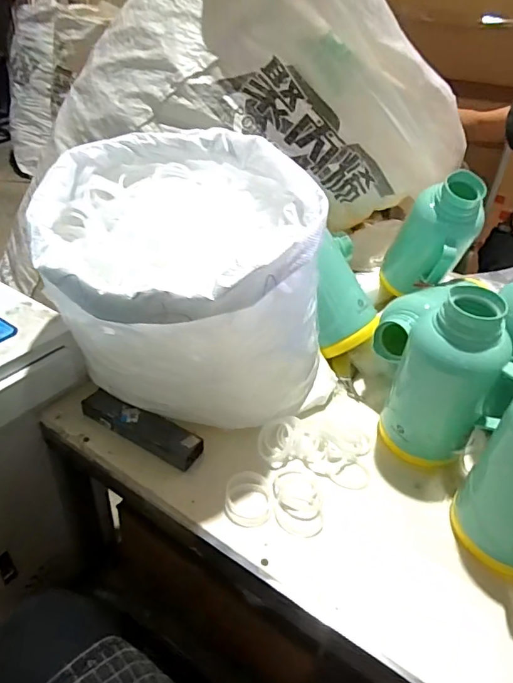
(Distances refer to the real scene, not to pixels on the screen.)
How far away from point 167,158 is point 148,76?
0.984 ft

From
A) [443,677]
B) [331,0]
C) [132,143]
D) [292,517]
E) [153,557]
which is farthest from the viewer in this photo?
[153,557]

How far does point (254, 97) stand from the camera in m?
0.855

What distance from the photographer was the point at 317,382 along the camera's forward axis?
769mm

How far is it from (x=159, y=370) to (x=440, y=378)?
36.2cm

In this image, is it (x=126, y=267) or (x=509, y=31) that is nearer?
(x=126, y=267)

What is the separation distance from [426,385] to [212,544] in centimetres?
34.5

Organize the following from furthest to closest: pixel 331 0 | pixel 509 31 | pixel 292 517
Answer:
pixel 509 31
pixel 331 0
pixel 292 517

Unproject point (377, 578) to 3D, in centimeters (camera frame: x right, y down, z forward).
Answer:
(14.6, 28.6, 56.6)

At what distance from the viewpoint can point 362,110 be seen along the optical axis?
2.938 feet

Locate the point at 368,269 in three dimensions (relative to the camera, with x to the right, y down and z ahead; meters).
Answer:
(0.242, -0.156, 1.012)

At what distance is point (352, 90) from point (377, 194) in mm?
207

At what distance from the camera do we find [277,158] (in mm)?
601

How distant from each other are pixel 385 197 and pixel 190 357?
64.8cm

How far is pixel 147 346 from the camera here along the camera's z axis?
1.785 ft

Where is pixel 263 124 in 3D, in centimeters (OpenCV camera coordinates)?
(1.3, -40.0, 86.3)

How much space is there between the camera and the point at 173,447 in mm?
649

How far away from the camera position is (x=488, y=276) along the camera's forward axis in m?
1.160

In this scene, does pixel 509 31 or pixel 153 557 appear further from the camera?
pixel 509 31

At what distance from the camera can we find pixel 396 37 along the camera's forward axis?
83.3 centimetres

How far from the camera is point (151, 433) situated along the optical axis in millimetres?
669

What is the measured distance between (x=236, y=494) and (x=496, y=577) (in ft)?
1.097
